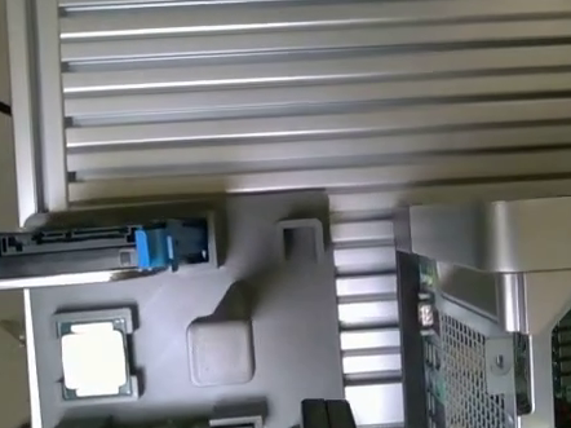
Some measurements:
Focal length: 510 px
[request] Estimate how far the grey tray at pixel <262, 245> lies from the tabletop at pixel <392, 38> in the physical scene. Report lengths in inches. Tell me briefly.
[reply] About 7.0 inches apart.
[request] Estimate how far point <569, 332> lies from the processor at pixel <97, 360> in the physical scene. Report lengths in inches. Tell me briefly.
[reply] About 12.9 inches apart.
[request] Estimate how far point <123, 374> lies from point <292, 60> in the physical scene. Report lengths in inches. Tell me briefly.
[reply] About 10.0 inches apart.
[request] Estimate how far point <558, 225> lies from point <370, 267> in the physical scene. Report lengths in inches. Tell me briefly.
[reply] About 7.2 inches apart.
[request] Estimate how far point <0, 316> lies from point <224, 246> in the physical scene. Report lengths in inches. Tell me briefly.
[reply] About 42.2 inches apart.
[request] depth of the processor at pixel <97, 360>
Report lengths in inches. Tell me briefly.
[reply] Around 13.7 inches.
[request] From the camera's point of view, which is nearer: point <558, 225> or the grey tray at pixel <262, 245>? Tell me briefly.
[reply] Point <558, 225>, by the look of it.
